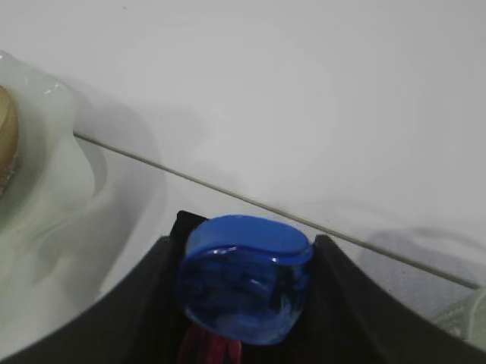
width check, the translucent blue rounded pencil sharpener near x=244, y=277 vs 50 millimeters: is it wider
Write 1 for yes and 0 for no.
=> 0
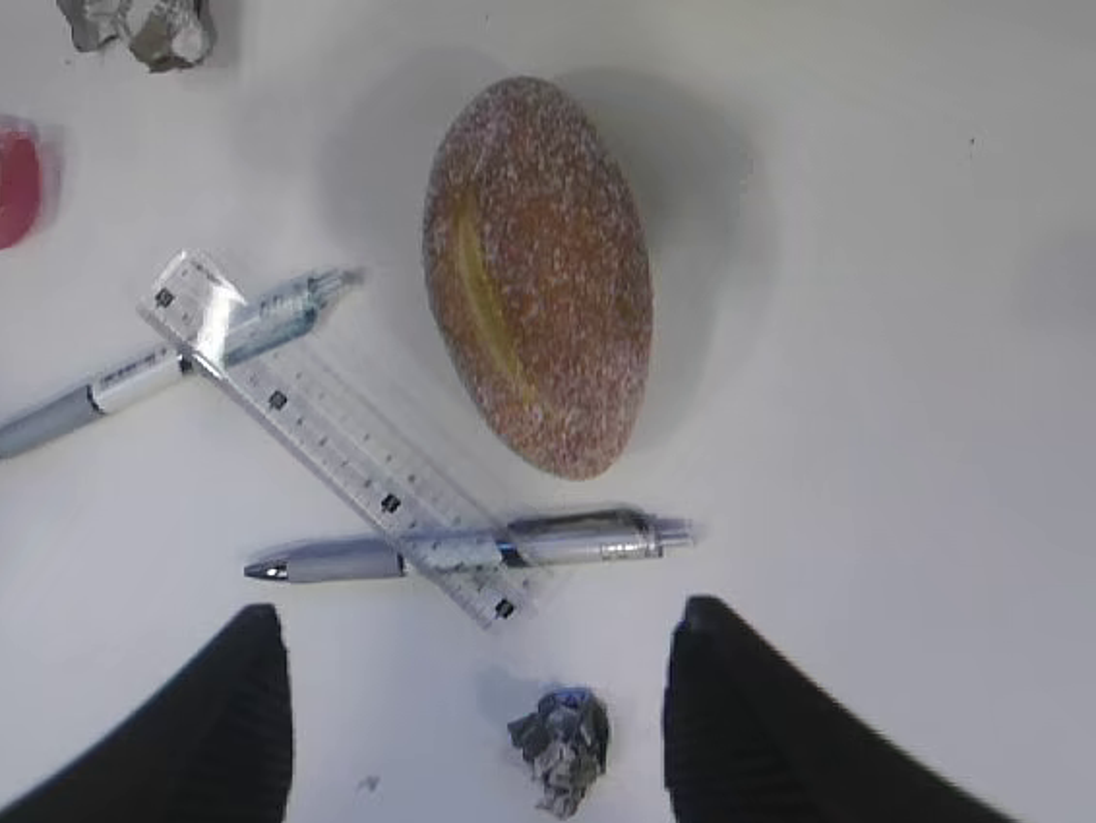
width check, the wad near x=562, y=752 vs 70 millimeters: is it wider
Write 1 for yes and 0 for no.
=> 0
